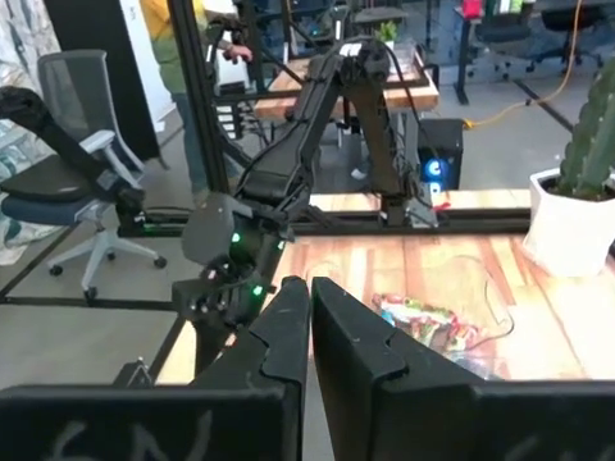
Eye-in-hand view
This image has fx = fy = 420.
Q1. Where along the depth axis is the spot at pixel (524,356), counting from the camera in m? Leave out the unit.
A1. 0.60

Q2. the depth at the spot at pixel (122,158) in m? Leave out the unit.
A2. 1.98

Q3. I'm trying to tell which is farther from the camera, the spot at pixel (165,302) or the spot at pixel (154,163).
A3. spot at pixel (154,163)

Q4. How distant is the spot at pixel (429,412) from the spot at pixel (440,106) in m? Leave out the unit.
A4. 4.39

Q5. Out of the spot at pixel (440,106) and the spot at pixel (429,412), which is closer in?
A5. spot at pixel (429,412)

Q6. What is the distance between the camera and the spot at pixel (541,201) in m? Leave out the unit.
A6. 0.70

